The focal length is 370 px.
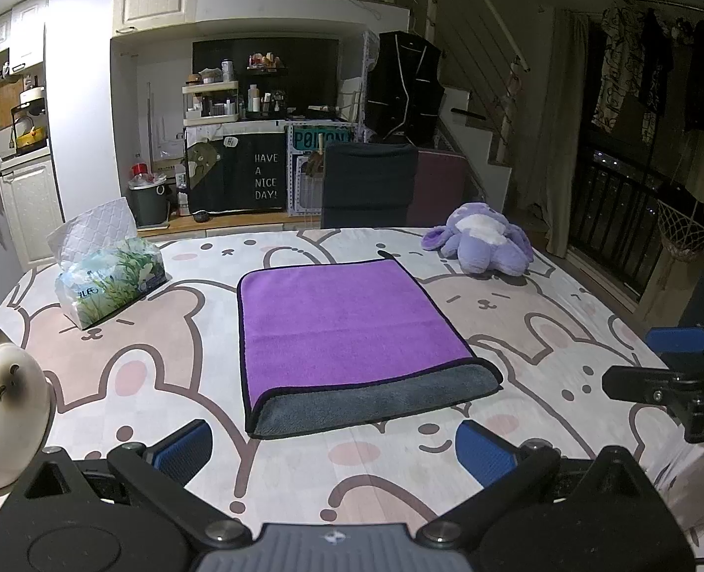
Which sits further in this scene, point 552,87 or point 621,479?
point 552,87

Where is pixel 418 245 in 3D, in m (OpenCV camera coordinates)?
(0.139, -0.087, 0.769)

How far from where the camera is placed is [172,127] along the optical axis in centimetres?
216.0

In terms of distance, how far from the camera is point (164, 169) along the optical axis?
2.211 meters

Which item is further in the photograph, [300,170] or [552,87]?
[552,87]

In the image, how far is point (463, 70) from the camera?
2040mm

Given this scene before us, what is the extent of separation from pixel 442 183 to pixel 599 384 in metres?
1.867

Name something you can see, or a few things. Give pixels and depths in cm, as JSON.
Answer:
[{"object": "dark chair", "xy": [370, 184], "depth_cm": 140.3}, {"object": "purple plush toy", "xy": [483, 248], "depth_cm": 65.9}, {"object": "tissue pack", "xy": [108, 283], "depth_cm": 45.4}, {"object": "rabbit-print tablecloth", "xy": [137, 372], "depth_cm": 38.8}, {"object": "purple towel", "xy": [345, 323], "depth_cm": 50.6}]

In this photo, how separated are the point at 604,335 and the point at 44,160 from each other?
2665 millimetres

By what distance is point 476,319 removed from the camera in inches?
21.76

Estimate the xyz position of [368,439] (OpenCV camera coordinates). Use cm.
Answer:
(1.7, 15.1, 34.4)

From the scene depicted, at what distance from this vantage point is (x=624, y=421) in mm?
375

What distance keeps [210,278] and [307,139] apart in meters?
1.709

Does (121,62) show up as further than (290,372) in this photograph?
Yes

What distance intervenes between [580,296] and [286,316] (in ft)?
1.931

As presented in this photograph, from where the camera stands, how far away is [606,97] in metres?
1.582

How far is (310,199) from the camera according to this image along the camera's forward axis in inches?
88.97

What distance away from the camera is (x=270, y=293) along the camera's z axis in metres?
0.553
